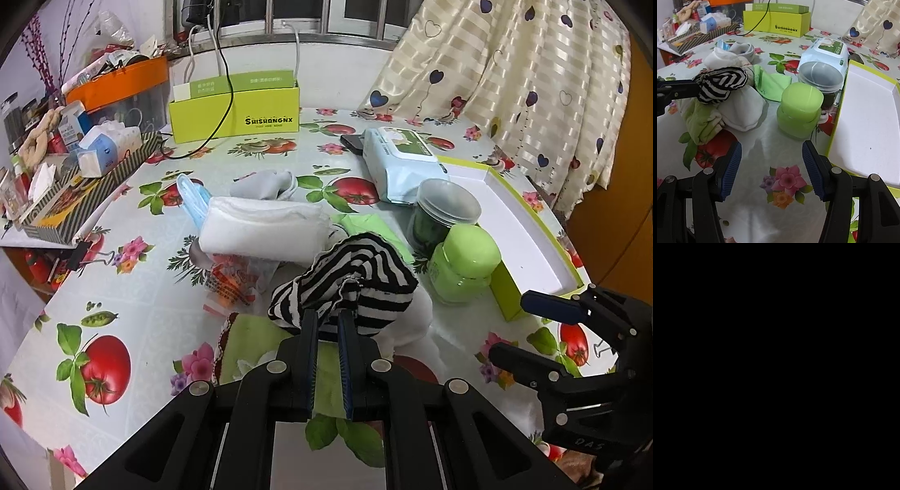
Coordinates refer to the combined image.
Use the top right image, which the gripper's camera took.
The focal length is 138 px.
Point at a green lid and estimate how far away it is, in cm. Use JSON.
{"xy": [801, 106], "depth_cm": 14.8}
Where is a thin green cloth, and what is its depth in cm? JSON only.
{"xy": [771, 83], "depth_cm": 24.9}
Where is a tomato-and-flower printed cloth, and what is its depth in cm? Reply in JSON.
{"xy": [784, 179], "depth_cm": 14.8}
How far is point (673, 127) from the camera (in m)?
0.197
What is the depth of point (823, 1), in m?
0.455
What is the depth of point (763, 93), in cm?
24.2
